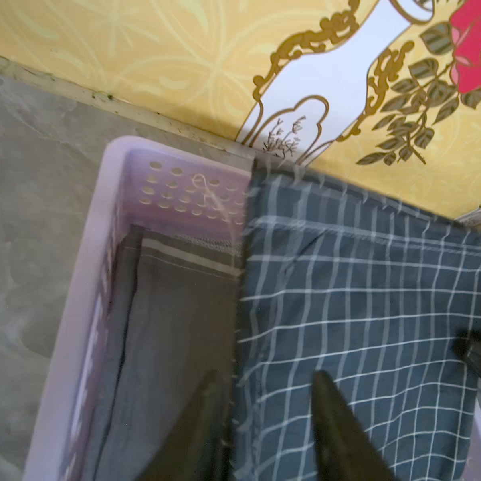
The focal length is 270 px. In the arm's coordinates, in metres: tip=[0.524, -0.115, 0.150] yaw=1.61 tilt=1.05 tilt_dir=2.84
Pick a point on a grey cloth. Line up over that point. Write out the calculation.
Grey cloth: at (179, 336)
Spot straight below the gripper: (176, 384)
Offset right in the picture ~ -0.003 m
Offset up in the picture ~ 0.030 m
Picture right, in the arm's axes = (cos(yaw), sin(yaw)) = (cos(1.61), sin(1.61)) = (-0.039, 0.999)
Picture up, in the arm's axes = (-sin(yaw), cos(yaw)) = (-0.999, -0.039)
Move = offset right * picture right + offset up * picture up = -0.003 * (-0.039, 0.999) + 0.030 * (-0.999, -0.039) = (-0.030, -0.004) m
Target = tip + move = (0.524, -0.115) + (-0.030, -0.004) = (0.494, -0.119) m
Distance to move = sqrt((-0.030)**2 + (-0.004)**2) = 0.030 m
Already lined up (within 0.02 m)? 0.030 >= 0.02, so no
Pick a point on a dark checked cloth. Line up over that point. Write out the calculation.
Dark checked cloth: at (364, 289)
Spot straight below the gripper: (176, 384)
Offset right in the picture ~ 0.082 m
Offset up in the picture ~ 0.050 m
Picture right, in the arm's axes = (cos(yaw), sin(yaw)) = (cos(1.61), sin(1.61)) = (-0.039, 0.999)
Picture up, in the arm's axes = (-sin(yaw), cos(yaw)) = (-0.999, -0.039)
Move = offset right * picture right + offset up * picture up = 0.082 * (-0.039, 0.999) + 0.050 * (-0.999, -0.039) = (-0.053, 0.080) m
Target = tip + move = (0.524, -0.115) + (-0.053, 0.080) = (0.471, -0.035) m
Distance to move = sqrt((-0.053)**2 + 0.080**2) = 0.096 m
Already lined up (within 0.02 m)? 0.096 >= 0.02, so no
